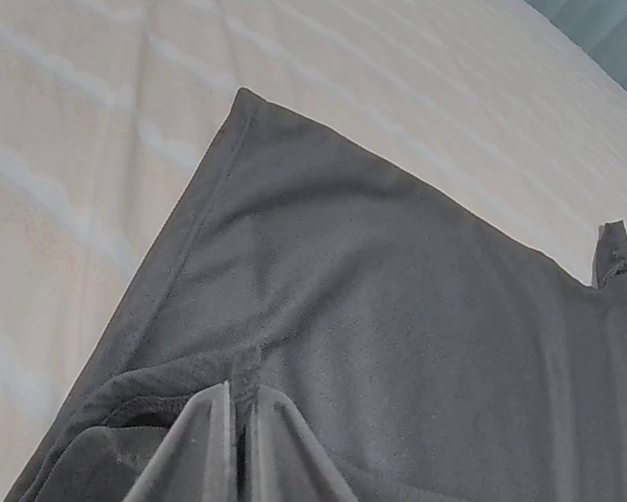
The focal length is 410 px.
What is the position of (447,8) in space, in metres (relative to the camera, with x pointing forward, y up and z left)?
(0.604, 0.389, -0.236)

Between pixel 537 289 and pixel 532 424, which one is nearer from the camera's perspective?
pixel 532 424

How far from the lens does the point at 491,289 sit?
305mm

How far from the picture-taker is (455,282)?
28.9 centimetres

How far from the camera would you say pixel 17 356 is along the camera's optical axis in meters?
0.145

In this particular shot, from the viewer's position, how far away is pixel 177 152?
0.756 feet

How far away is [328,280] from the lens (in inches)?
9.34

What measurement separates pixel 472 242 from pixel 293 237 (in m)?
0.157

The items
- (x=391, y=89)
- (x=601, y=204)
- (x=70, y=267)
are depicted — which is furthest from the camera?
(x=601, y=204)

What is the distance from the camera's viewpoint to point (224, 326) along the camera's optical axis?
0.643 ft

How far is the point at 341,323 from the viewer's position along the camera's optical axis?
0.754 feet

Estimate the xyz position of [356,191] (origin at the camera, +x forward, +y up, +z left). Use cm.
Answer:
(27.8, 3.9, -2.9)

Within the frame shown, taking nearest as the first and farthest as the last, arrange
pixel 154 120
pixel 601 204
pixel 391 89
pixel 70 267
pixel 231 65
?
pixel 70 267 → pixel 154 120 → pixel 231 65 → pixel 391 89 → pixel 601 204

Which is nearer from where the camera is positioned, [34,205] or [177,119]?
[34,205]

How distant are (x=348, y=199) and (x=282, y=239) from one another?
62 mm

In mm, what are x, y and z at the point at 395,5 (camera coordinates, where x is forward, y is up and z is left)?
(500, 325, -122)

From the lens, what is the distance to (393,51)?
1.396 ft

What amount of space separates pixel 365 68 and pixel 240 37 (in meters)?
0.131

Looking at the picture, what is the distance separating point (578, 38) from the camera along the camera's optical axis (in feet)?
4.535

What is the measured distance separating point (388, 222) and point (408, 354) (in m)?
0.088

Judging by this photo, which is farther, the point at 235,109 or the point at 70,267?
the point at 235,109

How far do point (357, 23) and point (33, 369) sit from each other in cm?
44.2

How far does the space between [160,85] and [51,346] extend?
0.180 m
